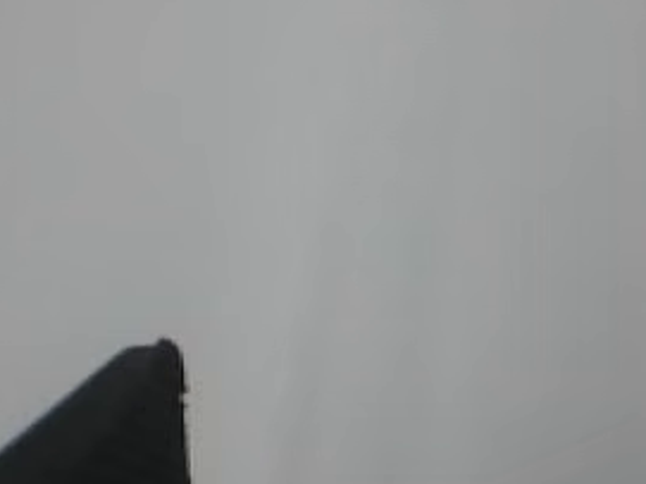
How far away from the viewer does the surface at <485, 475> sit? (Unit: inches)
Depth: 13 inches.
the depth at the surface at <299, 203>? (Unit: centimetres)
36 centimetres.
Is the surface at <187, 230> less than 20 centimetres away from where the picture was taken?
No.
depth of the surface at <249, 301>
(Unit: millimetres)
I'd say 354 millimetres.
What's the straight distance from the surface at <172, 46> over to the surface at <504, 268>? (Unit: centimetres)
Just about 13 centimetres.
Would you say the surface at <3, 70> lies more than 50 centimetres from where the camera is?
No.
